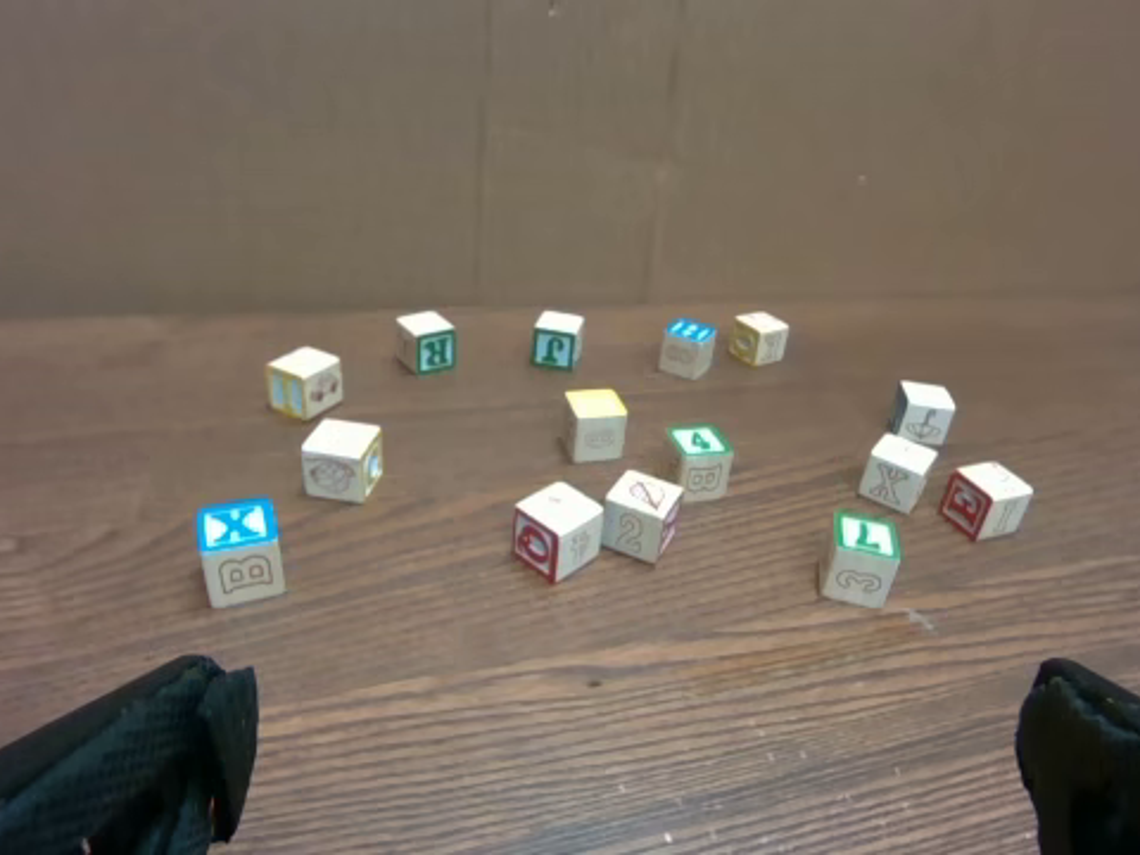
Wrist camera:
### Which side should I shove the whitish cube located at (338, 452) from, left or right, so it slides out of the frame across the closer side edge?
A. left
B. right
B

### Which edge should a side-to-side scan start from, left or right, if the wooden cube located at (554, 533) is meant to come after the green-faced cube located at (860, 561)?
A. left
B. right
B

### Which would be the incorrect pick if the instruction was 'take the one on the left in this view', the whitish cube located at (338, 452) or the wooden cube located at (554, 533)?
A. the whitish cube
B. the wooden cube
B

